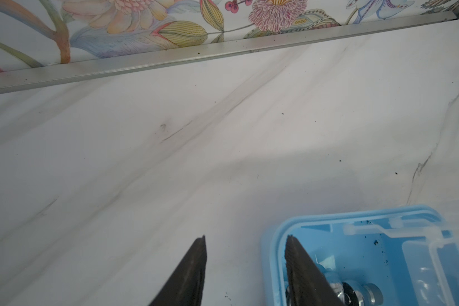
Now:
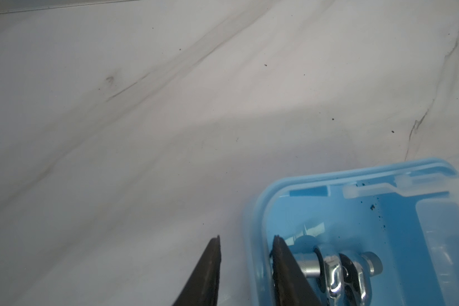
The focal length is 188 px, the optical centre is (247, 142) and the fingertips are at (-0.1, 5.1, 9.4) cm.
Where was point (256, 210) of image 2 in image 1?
[274, 241]
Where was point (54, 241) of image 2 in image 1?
[118, 251]
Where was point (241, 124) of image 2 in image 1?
[262, 163]
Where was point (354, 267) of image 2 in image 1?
[356, 296]
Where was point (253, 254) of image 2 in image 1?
[271, 275]
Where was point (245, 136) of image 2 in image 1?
[265, 174]
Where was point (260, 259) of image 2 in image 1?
[277, 280]
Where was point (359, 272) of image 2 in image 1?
[359, 300]
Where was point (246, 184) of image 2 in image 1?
[265, 216]
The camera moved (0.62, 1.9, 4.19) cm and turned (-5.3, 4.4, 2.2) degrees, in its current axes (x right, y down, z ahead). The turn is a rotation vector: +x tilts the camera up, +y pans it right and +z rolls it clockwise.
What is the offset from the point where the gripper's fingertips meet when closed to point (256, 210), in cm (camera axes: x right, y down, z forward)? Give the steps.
In image 1: (274, 241)
Lens distortion: small
With the camera's turn undone = (274, 241) rotated by (5.3, -4.4, -2.2) degrees = (262, 218)
Disparity in y = 218 − 210 = 8 px, too small to triangulate
Depth ≈ 9.5 cm
Right of the camera = (x − centre x) × depth / focal length = (256 − 247) × 9.5 / 188 = 0.5 cm
Down from the camera = (y − centre y) × depth / focal length = (210 − 142) × 9.5 / 188 = 3.4 cm
From the fingertips = (right, down, depth) − fingertips = (0.5, 3.4, 9.5) − (-0.1, 5.1, 9.4) = (0.6, -1.7, 0.1) cm
If I closed now, would that point be between the fingertips? maybe
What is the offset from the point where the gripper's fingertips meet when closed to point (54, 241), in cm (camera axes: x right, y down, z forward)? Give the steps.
In image 1: (118, 251)
Lens distortion: small
With the camera's turn undone = (118, 251) rotated by (5.3, -4.4, -2.2) degrees = (107, 239)
Disparity in x = 107 − 54 = 53 px
Pixels from centre = 107 − 247 = -140 px
Depth = (focal length × move right − pixels from centre × move ahead) / disparity = (188 × 0.62 − (-140) × 4.19) / 53 = (116.56 − (-586.6)) / 53 = 703.16 / 53 = 13.3 cm
Right of the camera ≈ -13.7 cm
Down from the camera ≈ 6.6 cm
From the fingertips = (right, down, depth) − fingertips = (-13.7, 6.6, 13.3) − (-0.1, 5.1, 9.4) = (-13.6, 1.5, 3.9) cm
If I closed now, would that point be between the fingertips? no
